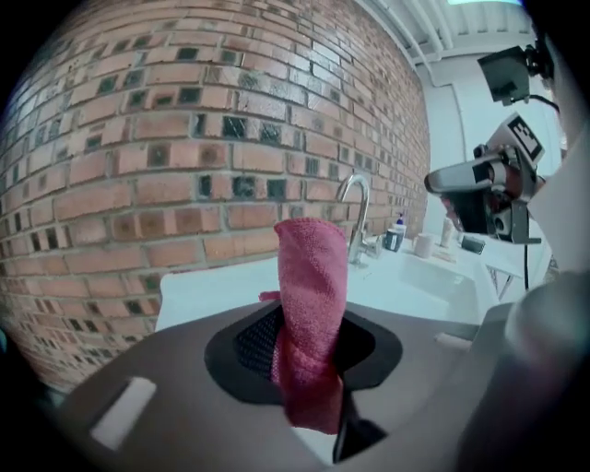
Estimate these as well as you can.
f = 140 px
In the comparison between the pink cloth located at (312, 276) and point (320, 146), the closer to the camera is the pink cloth located at (312, 276).
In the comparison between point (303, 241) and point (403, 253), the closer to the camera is point (303, 241).
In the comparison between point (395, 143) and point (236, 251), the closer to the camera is point (236, 251).
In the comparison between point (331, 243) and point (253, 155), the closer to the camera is point (331, 243).
